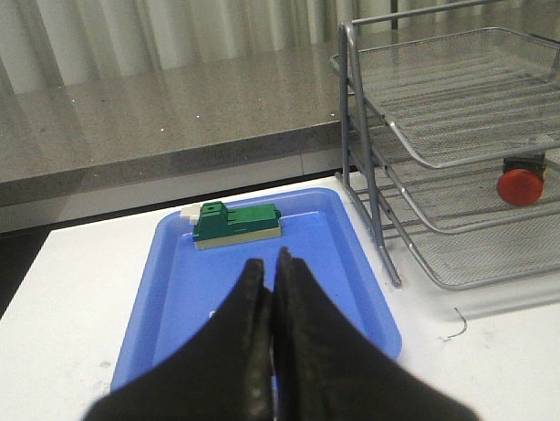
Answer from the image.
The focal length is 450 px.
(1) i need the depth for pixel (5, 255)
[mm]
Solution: 749
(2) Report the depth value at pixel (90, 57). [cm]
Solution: 119.3
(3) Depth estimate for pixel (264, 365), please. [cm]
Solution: 7.6
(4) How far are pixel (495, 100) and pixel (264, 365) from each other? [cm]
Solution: 52.5
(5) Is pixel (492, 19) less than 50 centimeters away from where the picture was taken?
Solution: No.
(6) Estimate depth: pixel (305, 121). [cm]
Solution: 72.2
